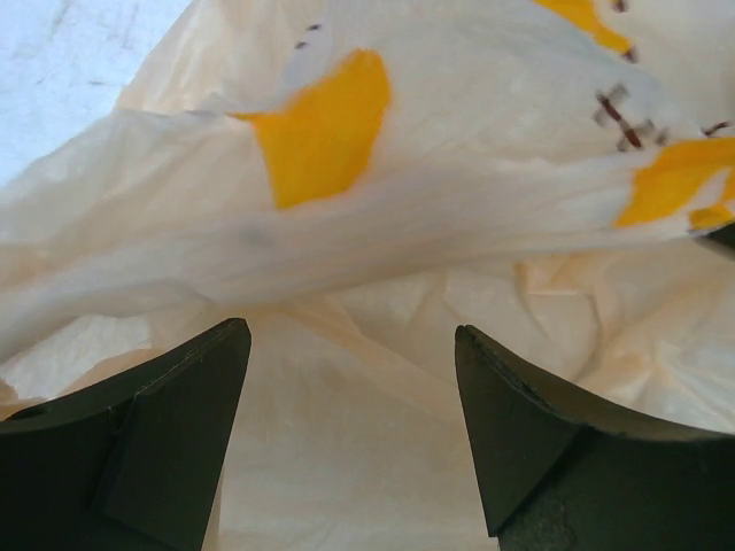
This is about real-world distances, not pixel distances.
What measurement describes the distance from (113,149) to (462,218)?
15.5cm

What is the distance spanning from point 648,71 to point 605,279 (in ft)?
0.327

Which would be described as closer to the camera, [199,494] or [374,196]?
[199,494]

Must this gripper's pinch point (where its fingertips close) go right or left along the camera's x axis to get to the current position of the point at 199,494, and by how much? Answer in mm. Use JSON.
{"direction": "left", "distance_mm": 36}

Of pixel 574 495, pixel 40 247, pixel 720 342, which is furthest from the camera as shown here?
pixel 720 342

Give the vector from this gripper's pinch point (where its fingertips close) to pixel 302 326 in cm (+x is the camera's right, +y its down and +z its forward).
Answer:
(-2.4, 0.4, 6.3)

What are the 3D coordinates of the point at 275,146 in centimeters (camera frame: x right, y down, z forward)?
(-3.8, -5.7, 19.1)

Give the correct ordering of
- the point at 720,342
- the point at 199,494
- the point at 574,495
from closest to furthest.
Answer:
the point at 574,495 < the point at 199,494 < the point at 720,342

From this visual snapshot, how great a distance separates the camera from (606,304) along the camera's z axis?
22.0 cm

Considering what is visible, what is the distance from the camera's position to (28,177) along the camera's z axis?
19.6 centimetres

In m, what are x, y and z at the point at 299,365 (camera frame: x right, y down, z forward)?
(-0.031, 0.040, 0.213)

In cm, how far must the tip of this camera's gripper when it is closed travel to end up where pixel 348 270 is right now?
5.7

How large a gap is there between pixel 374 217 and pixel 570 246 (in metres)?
0.091

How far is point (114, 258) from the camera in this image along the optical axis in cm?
18.9

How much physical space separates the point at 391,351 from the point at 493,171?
3.73 inches

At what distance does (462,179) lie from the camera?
19.4 cm

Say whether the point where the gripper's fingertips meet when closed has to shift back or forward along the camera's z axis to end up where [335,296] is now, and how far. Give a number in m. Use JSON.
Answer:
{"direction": "forward", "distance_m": 0.064}

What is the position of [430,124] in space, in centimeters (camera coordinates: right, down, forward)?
(2.8, -6.8, 19.5)

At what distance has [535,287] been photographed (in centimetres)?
22.0

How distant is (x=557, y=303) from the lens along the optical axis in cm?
22.0

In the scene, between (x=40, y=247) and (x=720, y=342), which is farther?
(x=720, y=342)

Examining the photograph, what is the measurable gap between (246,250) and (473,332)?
0.103 metres

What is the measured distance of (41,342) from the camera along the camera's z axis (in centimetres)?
19.7

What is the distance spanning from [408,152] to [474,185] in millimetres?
32

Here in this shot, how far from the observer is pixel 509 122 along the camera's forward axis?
197mm

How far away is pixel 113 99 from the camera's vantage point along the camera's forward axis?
0.654ft

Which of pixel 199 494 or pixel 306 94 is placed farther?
pixel 306 94
